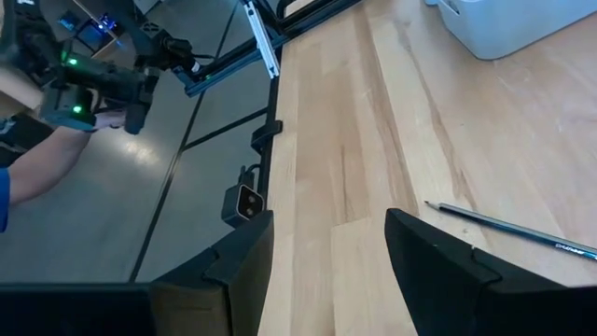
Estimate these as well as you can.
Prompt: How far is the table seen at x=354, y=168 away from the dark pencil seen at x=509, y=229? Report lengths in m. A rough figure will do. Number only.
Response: 0.16

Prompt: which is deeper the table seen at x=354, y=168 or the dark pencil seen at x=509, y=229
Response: table

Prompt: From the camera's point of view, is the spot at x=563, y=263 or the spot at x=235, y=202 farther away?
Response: spot at x=235, y=202

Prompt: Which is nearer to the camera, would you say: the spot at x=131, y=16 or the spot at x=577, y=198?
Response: spot at x=577, y=198

